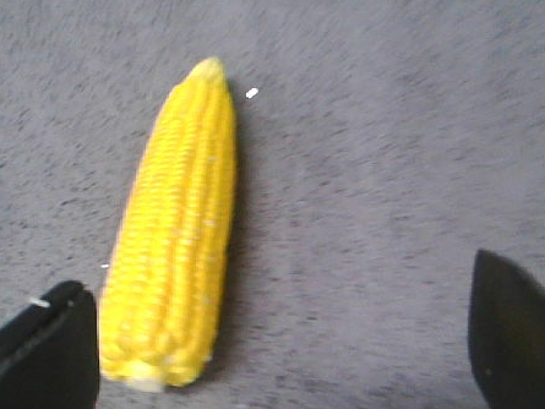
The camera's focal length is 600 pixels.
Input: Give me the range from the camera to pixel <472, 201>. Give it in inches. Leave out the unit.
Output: 12.0
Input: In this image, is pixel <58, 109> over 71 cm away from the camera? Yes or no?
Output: No.
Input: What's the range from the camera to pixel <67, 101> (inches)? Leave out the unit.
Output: 14.7
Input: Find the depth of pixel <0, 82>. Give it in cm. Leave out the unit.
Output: 38.8
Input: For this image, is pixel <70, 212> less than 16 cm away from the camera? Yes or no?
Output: No.
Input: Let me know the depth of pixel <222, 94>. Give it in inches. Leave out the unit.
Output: 12.5
